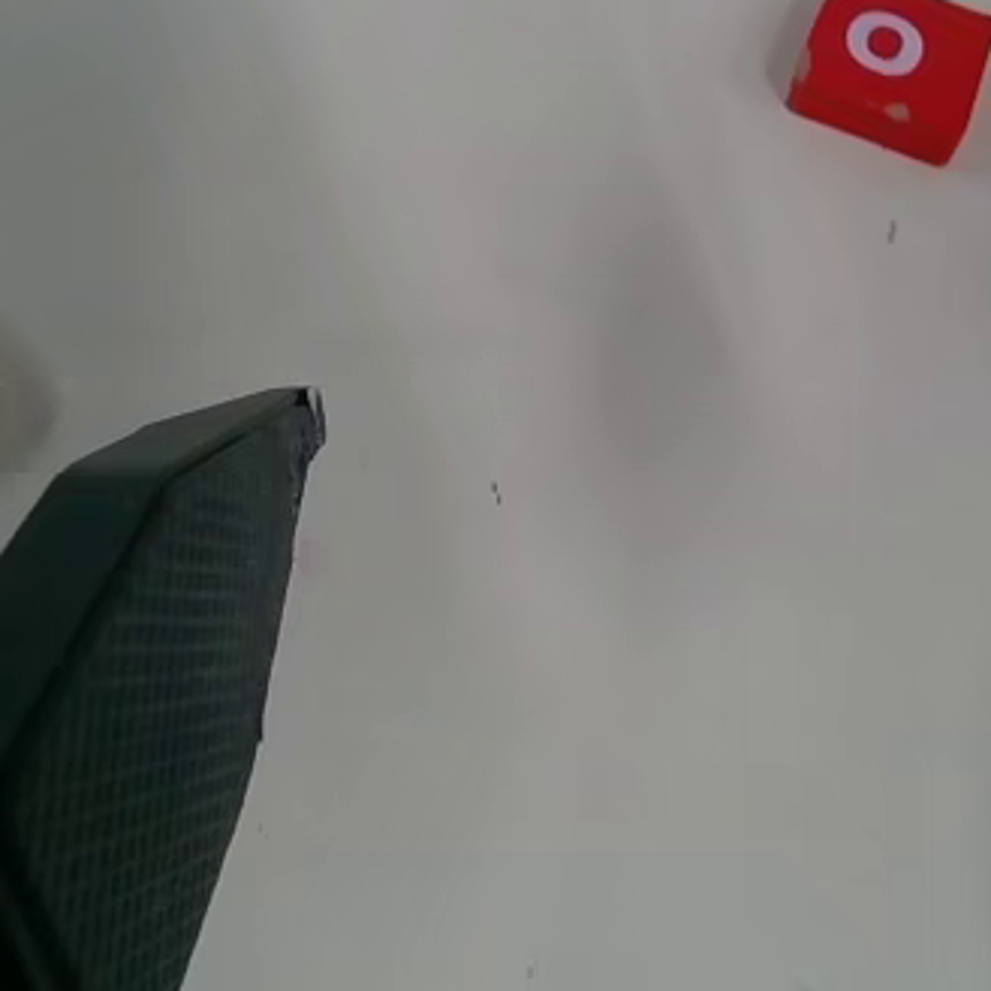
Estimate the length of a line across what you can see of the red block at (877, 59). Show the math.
Actual span: about 3.0 cm
Opposite edges: (810, 35), (974, 95)
Span in the image = sqrt((974 - 810)^2 + (95 - 35)^2) = 175 px
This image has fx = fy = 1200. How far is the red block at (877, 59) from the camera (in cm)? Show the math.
Depth = focal length * actual span / span in the image = 1200 * 3.0 / 175 = 20.6 cm
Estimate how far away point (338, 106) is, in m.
0.208
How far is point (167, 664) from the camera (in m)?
0.071
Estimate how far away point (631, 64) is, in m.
0.219
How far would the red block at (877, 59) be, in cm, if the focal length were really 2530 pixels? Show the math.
Depth = focal length * actual span / span in the image = 2530 * 3.0 / 175 = 43.4 cm
